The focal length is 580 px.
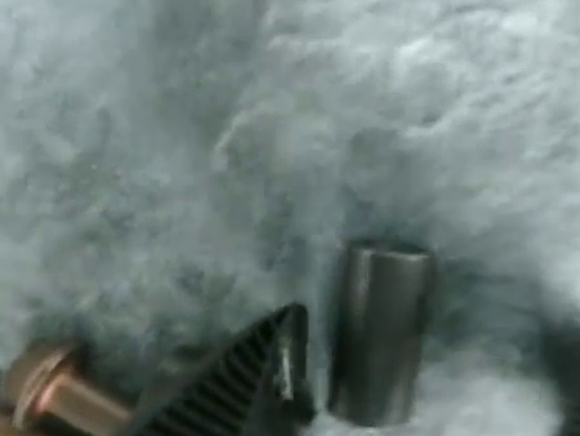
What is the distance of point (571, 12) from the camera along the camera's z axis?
10.3 cm

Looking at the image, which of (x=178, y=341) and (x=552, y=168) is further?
(x=178, y=341)

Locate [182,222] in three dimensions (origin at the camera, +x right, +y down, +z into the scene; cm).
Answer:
(-2.3, 0.1, 12.9)

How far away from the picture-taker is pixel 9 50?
0.136 m

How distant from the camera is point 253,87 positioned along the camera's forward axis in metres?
0.122

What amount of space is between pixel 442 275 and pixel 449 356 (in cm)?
1.7

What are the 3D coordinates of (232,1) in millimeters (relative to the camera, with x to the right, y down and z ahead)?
(-12, -44, 121)

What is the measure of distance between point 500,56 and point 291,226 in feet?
0.175

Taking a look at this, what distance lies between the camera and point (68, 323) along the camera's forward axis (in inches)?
5.50

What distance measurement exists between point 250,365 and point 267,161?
42 millimetres

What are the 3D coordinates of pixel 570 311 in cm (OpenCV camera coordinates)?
(5.4, 1.8, 10.8)

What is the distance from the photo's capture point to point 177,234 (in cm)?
13.0

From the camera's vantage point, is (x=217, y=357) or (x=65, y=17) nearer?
(x=217, y=357)

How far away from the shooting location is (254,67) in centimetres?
12.1

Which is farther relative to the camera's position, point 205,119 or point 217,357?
point 205,119

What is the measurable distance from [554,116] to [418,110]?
2.6 centimetres

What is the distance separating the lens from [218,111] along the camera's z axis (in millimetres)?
124

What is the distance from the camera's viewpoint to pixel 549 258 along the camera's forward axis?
0.108 metres

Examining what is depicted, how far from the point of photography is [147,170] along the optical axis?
5.13 inches

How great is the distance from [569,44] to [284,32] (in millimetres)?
55

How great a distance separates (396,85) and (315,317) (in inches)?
2.00
